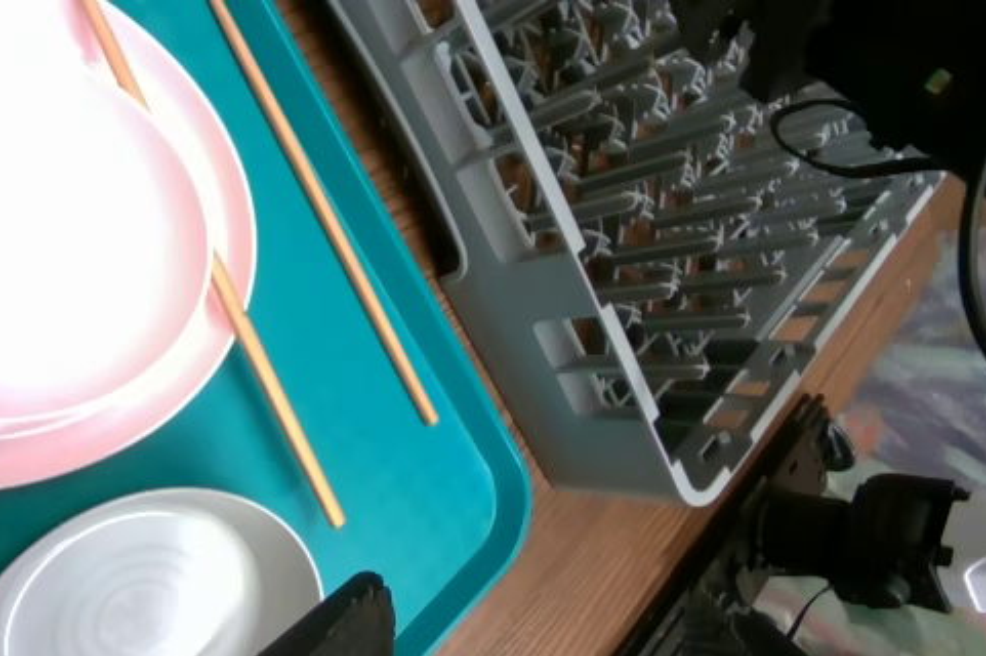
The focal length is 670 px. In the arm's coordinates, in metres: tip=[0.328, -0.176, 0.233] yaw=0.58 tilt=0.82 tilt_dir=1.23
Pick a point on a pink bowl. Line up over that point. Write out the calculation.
Pink bowl: pixel (50, 255)
Going straight down, the gripper lands at: (164, 450)
Offset right in the picture ≈ -0.041 m
Offset up in the picture ≈ 0.076 m
Picture right, in the arm's axes = (cos(yaw), sin(yaw)) = (cos(0.58), sin(0.58)) = (0.836, 0.548)
Picture up, in the arm's axes = (-sin(yaw), cos(yaw)) = (-0.548, 0.836)
Move = offset right × picture right + offset up × picture up = -0.041 × (0.836, 0.548) + 0.076 × (-0.548, 0.836) = (-0.076, 0.041) m
Target = tip + move = (0.328, -0.176) + (-0.076, 0.041) = (0.252, -0.135) m
Length of the move = √((-0.076)² + 0.041²) = 0.086 m
Lined up already (within 0.02 m)? 0.086 ≥ 0.02, so no
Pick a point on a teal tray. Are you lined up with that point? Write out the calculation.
Teal tray: pixel (431, 482)
Going straight down, the gripper lands at: (164, 450)
Offset right in the picture ≈ 0.130 m
Offset up in the picture ≈ -0.026 m
Picture right, in the arm's axes = (cos(yaw), sin(yaw)) = (cos(0.58), sin(0.58)) = (0.836, 0.548)
Picture up, in the arm's axes = (-sin(yaw), cos(yaw)) = (-0.548, 0.836)
Move = offset right × picture right + offset up × picture up = 0.130 × (0.836, 0.548) + (-0.026) × (-0.548, 0.836) = (0.123, 0.050) m
Target = tip + move = (0.328, -0.176) + (0.123, 0.050) = (0.451, -0.126) m
Length of the move = √(0.123² + 0.050²) = 0.133 m
Lined up (within 0.02 m)? 0.133 ≥ 0.02, so no
